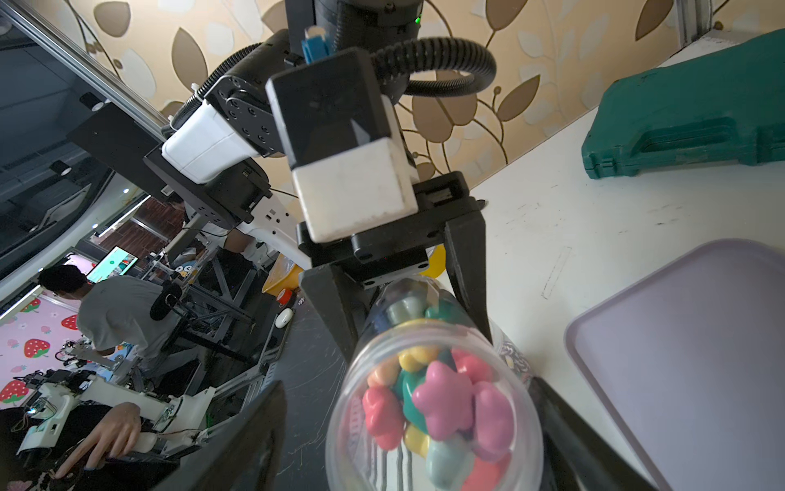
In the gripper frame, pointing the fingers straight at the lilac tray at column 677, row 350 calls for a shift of 11 inches right and 5 inches down.
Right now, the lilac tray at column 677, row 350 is 14 inches from the gripper tips.
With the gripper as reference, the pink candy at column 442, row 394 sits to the right.
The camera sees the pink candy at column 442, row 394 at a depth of 3 inches.
